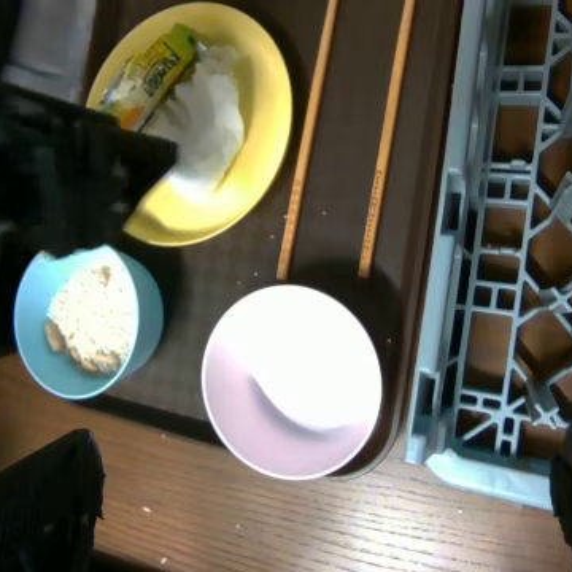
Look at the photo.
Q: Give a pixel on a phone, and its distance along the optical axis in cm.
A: This photo doesn't show any phone.
